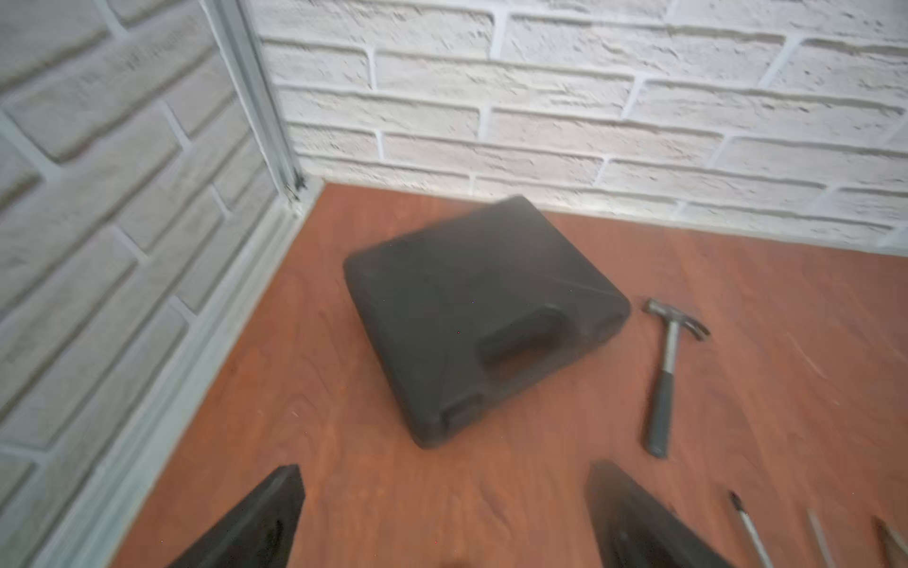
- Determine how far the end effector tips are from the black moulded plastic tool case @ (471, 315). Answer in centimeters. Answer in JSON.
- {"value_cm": 19.5}
